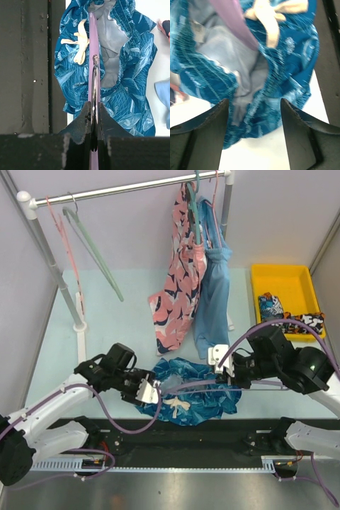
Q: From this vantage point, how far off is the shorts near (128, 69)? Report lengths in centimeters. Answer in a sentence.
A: It's roughly 37.5 cm from the lens.
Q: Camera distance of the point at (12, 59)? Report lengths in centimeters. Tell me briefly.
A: Somewhere near 38.6 cm.
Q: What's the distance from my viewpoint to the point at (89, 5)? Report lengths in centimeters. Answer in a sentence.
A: It's 35.3 cm away.
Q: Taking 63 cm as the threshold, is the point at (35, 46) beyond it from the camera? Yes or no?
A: No
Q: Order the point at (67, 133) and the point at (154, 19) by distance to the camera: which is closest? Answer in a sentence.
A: I'd say the point at (67, 133).
